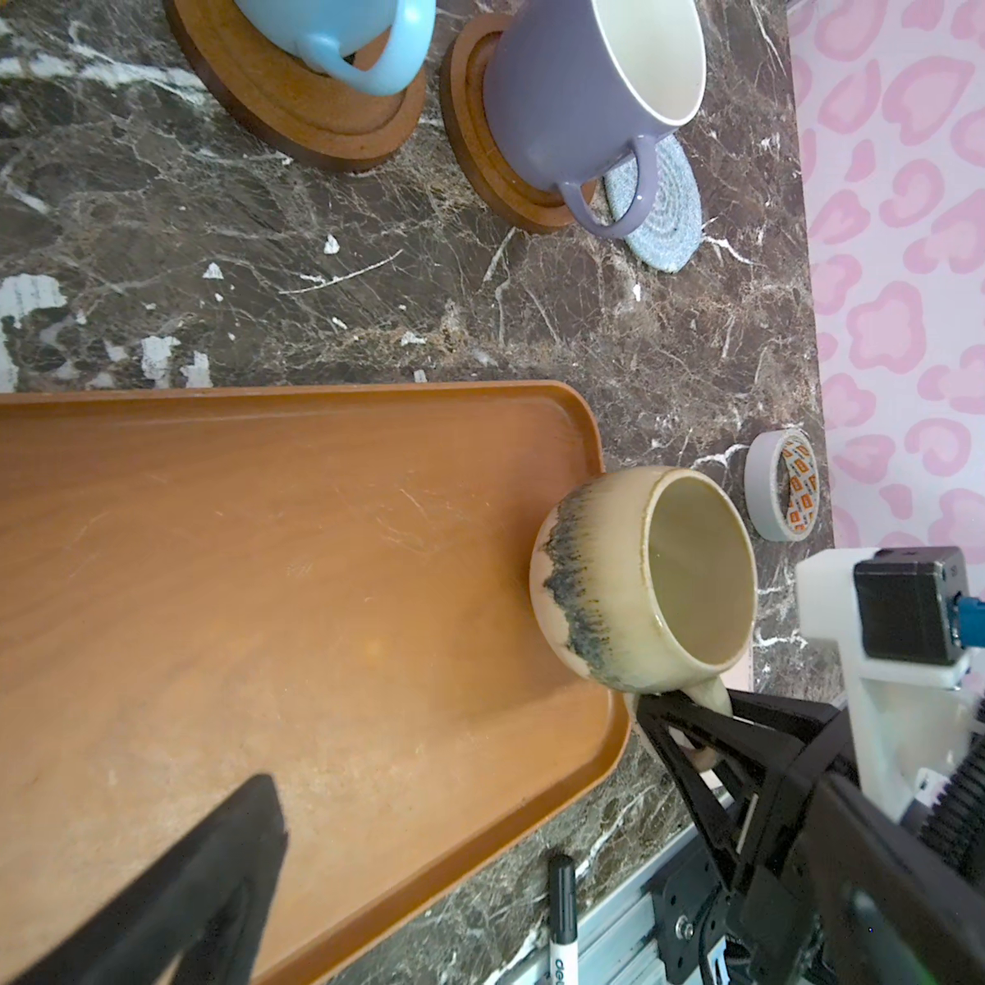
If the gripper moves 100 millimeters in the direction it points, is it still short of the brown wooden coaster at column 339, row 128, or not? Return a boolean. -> true
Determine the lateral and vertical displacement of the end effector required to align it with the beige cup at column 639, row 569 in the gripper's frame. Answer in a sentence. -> The sideways and vertical offset from the gripper's axis to the beige cup at column 639, row 569 is 43 millimeters to the right and 41 millimeters down.
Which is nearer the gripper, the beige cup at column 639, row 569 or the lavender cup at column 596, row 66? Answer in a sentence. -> The answer is the beige cup.
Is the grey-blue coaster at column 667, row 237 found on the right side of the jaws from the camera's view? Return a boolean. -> true
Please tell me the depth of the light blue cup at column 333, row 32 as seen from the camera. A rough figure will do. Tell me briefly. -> 216 millimeters.
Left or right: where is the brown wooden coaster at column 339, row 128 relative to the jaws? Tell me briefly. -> Hmm, left.
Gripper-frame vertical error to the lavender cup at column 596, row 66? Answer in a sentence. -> In the tool frame, the vertical correction needed to align with the lavender cup at column 596, row 66 is 135 millimeters up.
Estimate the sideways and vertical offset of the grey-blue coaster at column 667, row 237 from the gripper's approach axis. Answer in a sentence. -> Go 99 millimeters to the right and 62 millimeters up.
